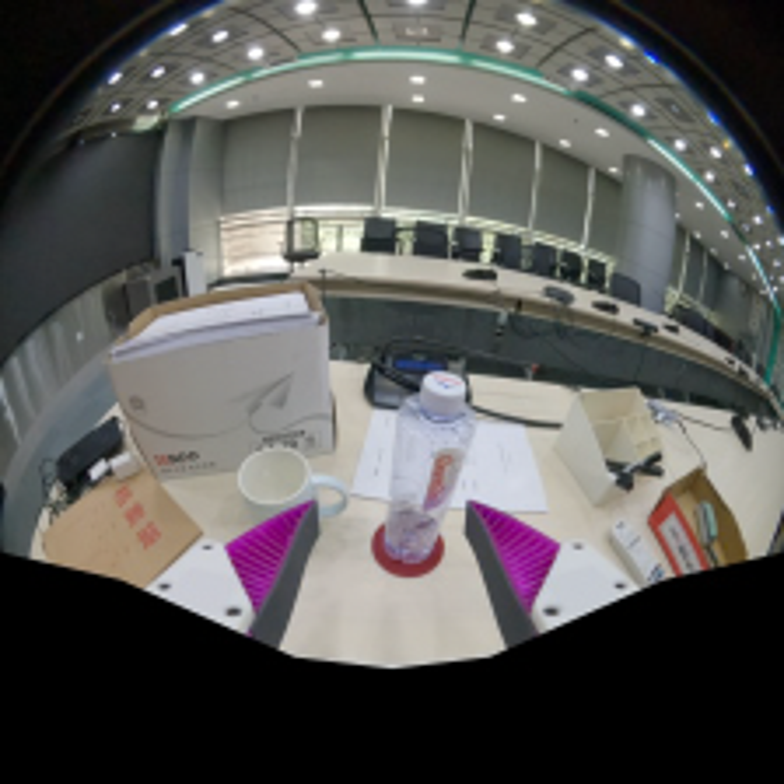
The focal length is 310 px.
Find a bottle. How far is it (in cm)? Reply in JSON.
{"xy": [435, 428], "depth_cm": 21.3}
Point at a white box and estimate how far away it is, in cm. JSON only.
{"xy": [190, 411], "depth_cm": 33.1}
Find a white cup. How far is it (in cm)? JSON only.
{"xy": [274, 481], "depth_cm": 35.3}
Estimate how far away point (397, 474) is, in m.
0.246
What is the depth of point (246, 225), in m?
3.970
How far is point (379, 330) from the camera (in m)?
2.020
